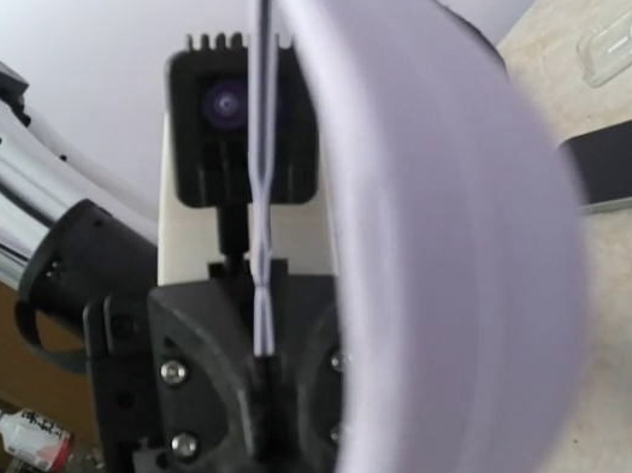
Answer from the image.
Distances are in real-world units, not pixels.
The distance of pixel column 113, row 230 from pixel column 90, row 132 is about 50 cm.
distance from pixel column 539, row 6 to pixel column 579, row 451 is roughly 51 cm
Checking pixel column 579, row 451 against pixel column 524, row 15, the one with less depth is pixel column 579, row 451.
In this image, the depth of pixel column 627, row 40 is roughly 44 cm.
Out of pixel column 285, row 117 and pixel column 539, row 6, the one further from the camera is pixel column 539, row 6.
